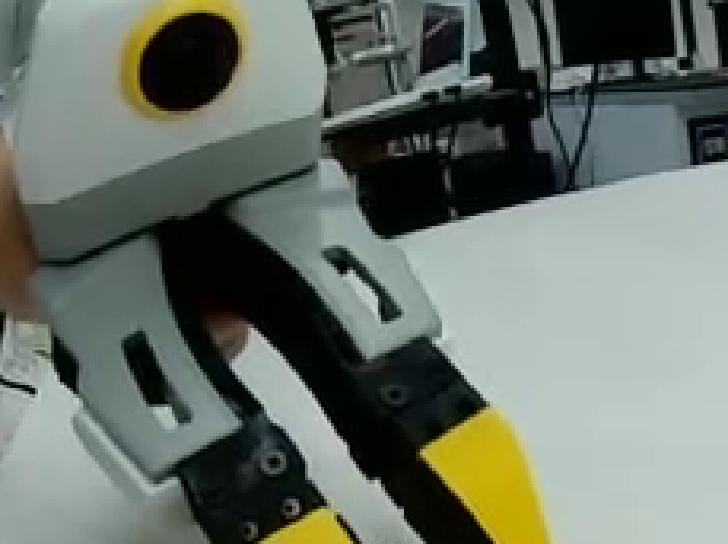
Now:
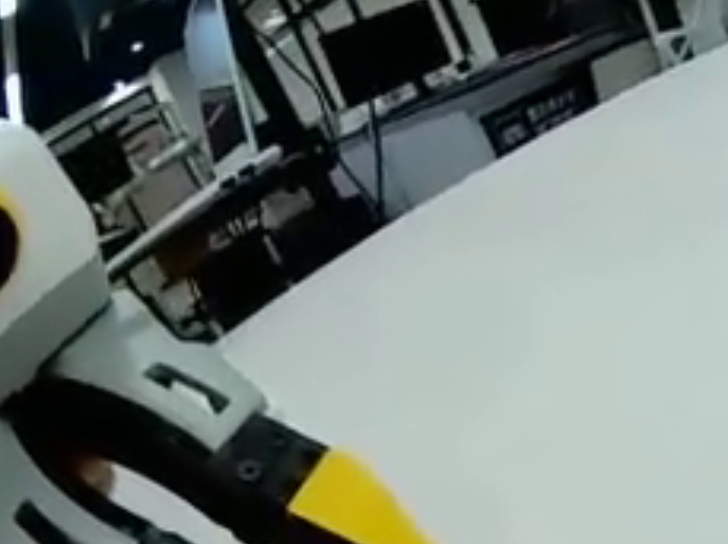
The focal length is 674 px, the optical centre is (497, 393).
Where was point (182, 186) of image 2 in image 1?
[378, 87]
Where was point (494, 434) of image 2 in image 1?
[637, 440]
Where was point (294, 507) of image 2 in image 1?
[426, 452]
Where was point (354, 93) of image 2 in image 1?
[572, 54]
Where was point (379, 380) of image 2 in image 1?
[530, 340]
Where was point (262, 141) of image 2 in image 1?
[475, 68]
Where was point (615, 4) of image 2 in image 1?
out of view
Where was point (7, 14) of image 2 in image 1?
out of view
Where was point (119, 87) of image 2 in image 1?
out of view
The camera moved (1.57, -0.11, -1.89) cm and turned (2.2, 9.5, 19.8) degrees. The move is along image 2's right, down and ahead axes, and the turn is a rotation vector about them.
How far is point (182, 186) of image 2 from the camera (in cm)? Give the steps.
In image 1: (378, 87)
Lens distortion: too large to triangulate
Estimated depth ≈ 367.0 cm
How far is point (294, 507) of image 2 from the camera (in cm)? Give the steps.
In image 1: (426, 452)
Lens distortion: too large to triangulate
Estimated depth ≈ 14.3 cm
